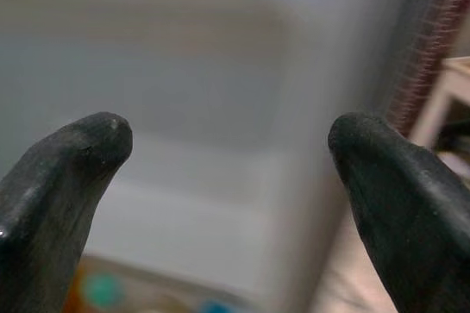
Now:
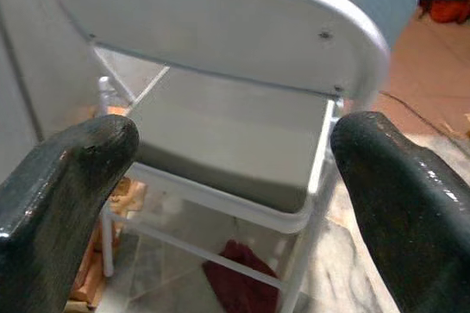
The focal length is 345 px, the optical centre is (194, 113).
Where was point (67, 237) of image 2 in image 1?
on the gripper
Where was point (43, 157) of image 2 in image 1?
on the gripper
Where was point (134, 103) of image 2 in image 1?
hidden
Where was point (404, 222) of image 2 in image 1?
on the gripper
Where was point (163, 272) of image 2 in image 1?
out of view
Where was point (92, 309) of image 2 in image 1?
out of view
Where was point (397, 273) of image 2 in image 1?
on the gripper
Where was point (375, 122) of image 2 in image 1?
on the gripper
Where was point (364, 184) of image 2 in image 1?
on the gripper
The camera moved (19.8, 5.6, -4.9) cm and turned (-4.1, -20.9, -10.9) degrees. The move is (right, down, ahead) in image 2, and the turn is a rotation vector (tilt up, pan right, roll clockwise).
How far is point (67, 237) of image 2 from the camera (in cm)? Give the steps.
In image 1: it moves with the camera, so can't triangulate
Depth by eye ≈ 6.9 cm
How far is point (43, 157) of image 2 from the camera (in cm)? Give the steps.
In image 1: it moves with the camera, so can't triangulate
Depth by eye ≈ 6.9 cm
